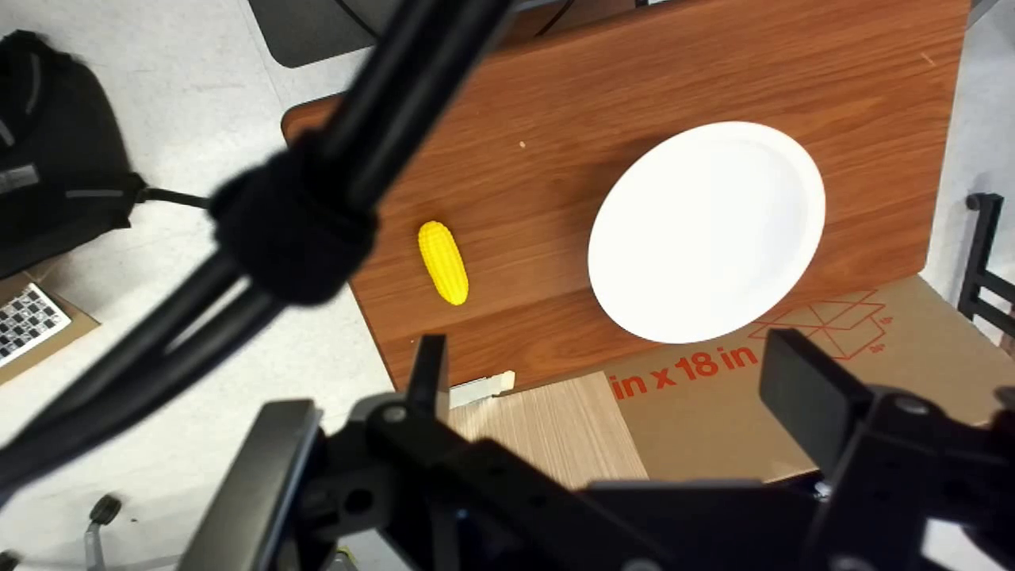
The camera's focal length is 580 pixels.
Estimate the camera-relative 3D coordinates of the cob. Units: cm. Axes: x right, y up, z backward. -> (-5.8, 2.2, -52.4)
